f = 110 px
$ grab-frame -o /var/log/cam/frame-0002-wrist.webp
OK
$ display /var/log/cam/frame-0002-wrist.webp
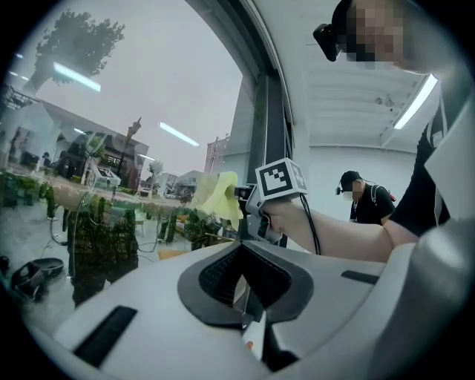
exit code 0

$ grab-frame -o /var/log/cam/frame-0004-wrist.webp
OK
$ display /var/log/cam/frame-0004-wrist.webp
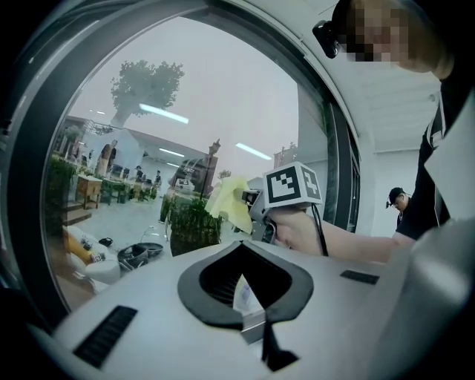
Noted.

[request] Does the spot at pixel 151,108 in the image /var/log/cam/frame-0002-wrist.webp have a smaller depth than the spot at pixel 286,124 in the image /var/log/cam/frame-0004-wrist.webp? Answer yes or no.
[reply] Yes
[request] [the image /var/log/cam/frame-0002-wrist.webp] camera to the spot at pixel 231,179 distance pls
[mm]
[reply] 293
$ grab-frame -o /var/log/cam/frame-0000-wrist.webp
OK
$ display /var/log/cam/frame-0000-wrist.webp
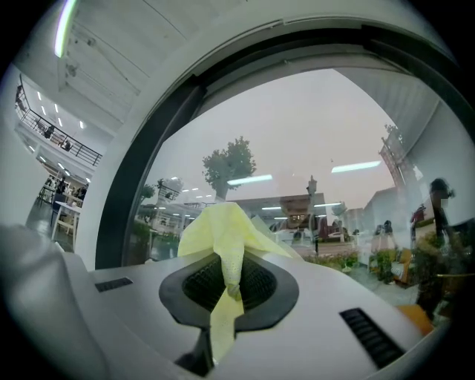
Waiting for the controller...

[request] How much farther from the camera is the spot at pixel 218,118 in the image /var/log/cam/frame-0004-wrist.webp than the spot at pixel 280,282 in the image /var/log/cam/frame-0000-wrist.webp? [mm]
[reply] 486
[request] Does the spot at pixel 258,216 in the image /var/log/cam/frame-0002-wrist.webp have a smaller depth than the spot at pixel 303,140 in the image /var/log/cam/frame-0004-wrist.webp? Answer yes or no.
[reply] Yes
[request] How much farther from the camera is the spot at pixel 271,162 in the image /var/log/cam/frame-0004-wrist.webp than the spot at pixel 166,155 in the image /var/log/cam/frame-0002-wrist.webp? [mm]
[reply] 340
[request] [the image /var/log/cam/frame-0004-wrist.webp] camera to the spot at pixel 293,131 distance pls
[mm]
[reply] 792
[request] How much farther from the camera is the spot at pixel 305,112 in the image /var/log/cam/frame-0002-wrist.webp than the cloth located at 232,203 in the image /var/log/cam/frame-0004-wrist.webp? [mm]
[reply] 1061
